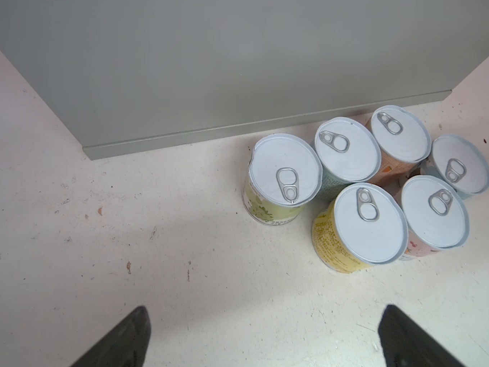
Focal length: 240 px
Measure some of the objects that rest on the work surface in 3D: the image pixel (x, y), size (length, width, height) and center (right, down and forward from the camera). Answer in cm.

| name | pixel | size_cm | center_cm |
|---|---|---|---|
| tin can | [364, 227] | [8.0, 7.1, 6.2] | [11.2, 4.7, 24.6] |
| tin can | [284, 173] | [7.6, 7.0, 6.1] | [3.7, 0.2, 25.9] |

